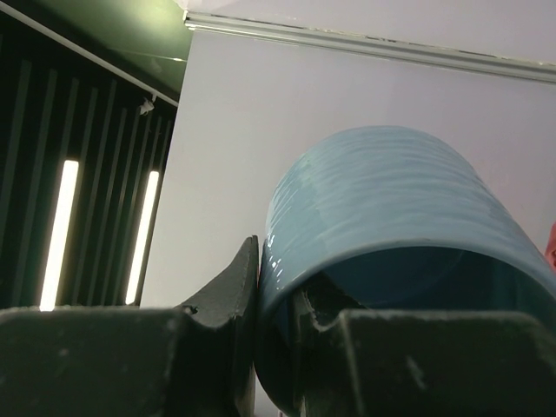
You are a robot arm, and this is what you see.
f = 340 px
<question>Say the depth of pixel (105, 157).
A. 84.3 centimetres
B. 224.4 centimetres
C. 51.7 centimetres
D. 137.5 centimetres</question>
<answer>B</answer>
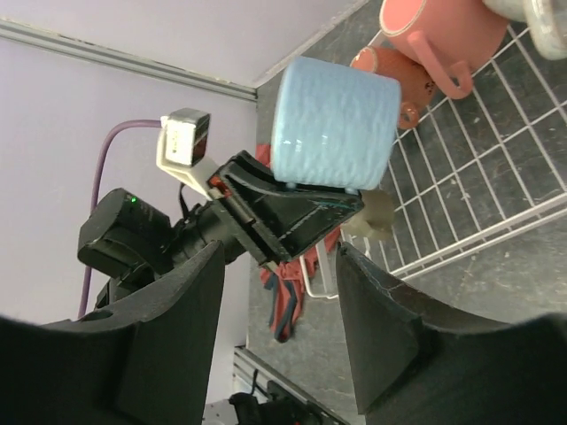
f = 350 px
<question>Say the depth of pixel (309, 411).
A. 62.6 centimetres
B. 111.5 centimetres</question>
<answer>A</answer>
